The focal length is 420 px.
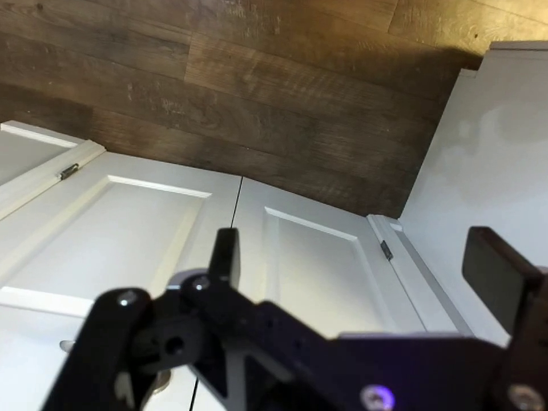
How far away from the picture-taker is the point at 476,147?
1.130 m

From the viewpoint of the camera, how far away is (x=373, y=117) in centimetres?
138.0

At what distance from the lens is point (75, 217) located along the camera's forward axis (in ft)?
3.061

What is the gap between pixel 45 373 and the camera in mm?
532

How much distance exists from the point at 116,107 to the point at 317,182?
0.710 metres

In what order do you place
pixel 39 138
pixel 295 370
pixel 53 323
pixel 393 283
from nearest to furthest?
pixel 295 370
pixel 53 323
pixel 393 283
pixel 39 138

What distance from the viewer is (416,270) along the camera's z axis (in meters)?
1.136

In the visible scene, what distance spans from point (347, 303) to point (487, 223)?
0.402 metres

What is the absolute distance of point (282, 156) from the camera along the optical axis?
142.2cm

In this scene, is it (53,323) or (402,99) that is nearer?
(53,323)

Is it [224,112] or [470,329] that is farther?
[224,112]

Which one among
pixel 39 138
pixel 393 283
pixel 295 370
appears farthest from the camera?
pixel 39 138

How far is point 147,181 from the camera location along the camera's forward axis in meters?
1.226

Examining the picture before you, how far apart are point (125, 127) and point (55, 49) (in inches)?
11.89

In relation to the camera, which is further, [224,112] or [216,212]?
[224,112]

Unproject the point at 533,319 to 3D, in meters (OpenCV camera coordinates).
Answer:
(0.059, 0.026, 0.095)

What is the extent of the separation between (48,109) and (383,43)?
1087mm

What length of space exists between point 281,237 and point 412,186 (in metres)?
0.613

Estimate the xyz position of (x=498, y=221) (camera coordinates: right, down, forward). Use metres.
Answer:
(0.515, 0.036, 0.959)

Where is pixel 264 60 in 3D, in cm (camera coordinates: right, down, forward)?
(-2.9, -45.4, 131.3)

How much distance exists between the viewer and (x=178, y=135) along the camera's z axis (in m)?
1.393

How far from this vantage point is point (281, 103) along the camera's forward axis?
136.0 cm

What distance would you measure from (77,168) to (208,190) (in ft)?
1.202
